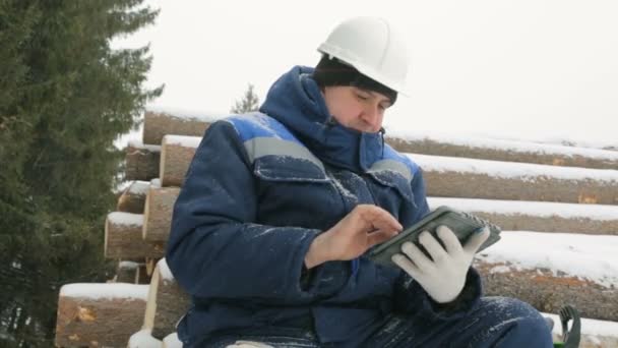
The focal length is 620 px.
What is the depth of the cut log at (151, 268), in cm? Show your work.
Edges: (158, 258), (148, 276)
True size ≈ 13.7 cm
Size in the image = √((158 - 148)² + (276 - 258)²) = 21 px
Depth = focal length · true size / size in the image = 620 · 13.7 / 21 = 404.5 cm
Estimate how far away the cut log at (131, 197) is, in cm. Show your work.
Edges: (138, 180), (129, 212)
True size ≈ 25.1 cm
Size in the image = √((138 - 129)² + (212 - 180)²) = 33 px
Depth = focal length · true size / size in the image = 620 · 25.1 / 33 = 471.6 cm
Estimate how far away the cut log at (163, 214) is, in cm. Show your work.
Edges: (164, 187), (151, 241)
True size ≈ 31.6 cm
Size in the image = √((164 - 151)² + (241 - 187)²) = 56 px
Depth = focal length · true size / size in the image = 620 · 31.6 / 56 = 349.9 cm
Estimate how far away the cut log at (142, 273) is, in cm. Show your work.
Edges: (143, 262), (143, 283)
True size ≈ 16.0 cm
Size in the image = 283 - 262 = 21 px
Depth = focal length · true size / size in the image = 620 · 16.0 / 21 = 472.4 cm
